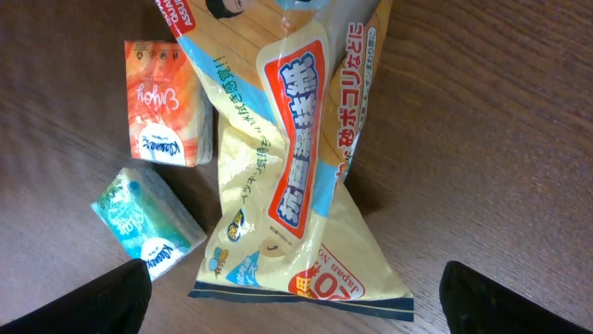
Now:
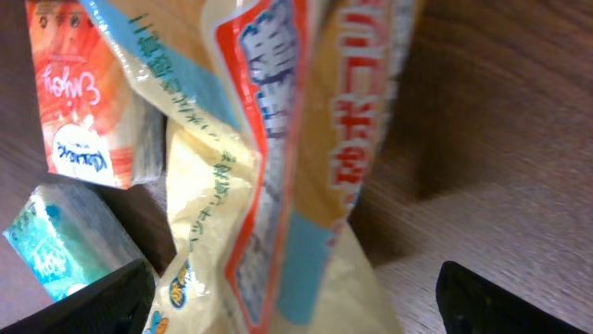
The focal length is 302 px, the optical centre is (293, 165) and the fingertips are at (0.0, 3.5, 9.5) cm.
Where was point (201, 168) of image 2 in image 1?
[246, 151]
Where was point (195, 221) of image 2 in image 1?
[244, 185]
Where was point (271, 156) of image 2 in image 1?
[298, 139]
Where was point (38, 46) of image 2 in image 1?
[133, 71]
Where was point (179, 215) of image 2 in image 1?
[229, 184]
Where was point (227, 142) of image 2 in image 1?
[266, 133]
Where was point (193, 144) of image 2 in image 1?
[239, 135]
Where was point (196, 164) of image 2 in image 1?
[242, 149]
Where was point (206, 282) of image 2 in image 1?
[255, 221]
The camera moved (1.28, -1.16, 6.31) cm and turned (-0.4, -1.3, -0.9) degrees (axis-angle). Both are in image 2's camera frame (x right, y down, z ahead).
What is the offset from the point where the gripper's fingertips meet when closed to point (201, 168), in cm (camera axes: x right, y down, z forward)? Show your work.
In image 1: (246, 151)
Lens distortion: small
With the camera's turn undone = (246, 151) rotated by (0.4, 1.3, 0.9) degrees = (253, 148)
Shift in x = 253 - 201 = 52 px
Pixels from centre = 253 - 293 = -40 px
Depth = (focal length * move right - pixels from centre * move ahead) / shift = (302 * 1.28 - (-40) * 6.31) / 52 = (386.56 - (-252.4)) / 52 = 638.96 / 52 = 12.3 cm
Right of the camera = (x - centre x) * depth / focal length = (201 - 293) * 12.3 / 302 = -3.7 cm
Down from the camera = (y - centre y) * depth / focal length = (168 - 165) * 12.3 / 302 = 0.1 cm
Offset = (right, down, depth) - fingertips = (-3.7, 0.1, 12.3) - (0.0, 3.5, 9.5) = (-3.7, -3.4, 2.8) cm
Between the fingers? no
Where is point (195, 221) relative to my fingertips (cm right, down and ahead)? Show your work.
In image 1: (244, 185)
Lens distortion: small
With the camera's turn undone = (244, 185) rotated by (0.4, 1.3, 0.9) degrees = (251, 182)
Shift in x = 251 - 195 = 56 px
Pixels from centre = 251 - 293 = -42 px
Depth = (focal length * move right - pixels from centre * move ahead) / shift = (302 * 1.28 - (-42) * 6.31) / 56 = (386.56 - (-265.02)) / 56 = 651.58 / 56 = 11.6 cm
Right of the camera = (x - centre x) * depth / focal length = (195 - 293) * 11.6 / 302 = -3.8 cm
Down from the camera = (y - centre y) * depth / focal length = (221 - 165) * 11.6 / 302 = 2.2 cm
Offset = (right, down, depth) - fingertips = (-3.8, 2.2, 11.6) - (0.0, 3.5, 9.5) = (-3.8, -1.3, 2.1) cm
Between the fingers? no
